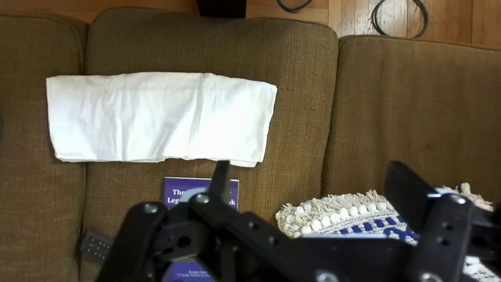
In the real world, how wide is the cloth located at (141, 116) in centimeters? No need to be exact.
18
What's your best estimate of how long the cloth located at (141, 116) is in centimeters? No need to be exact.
46
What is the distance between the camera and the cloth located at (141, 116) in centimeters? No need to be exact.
59
